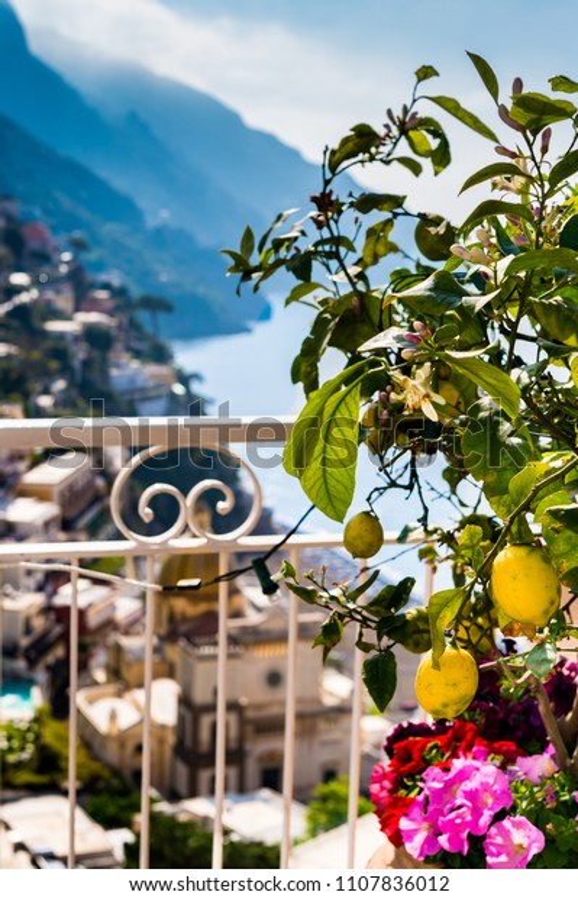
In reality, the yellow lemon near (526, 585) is 0.07 m wide.
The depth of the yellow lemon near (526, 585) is 1.73 m.
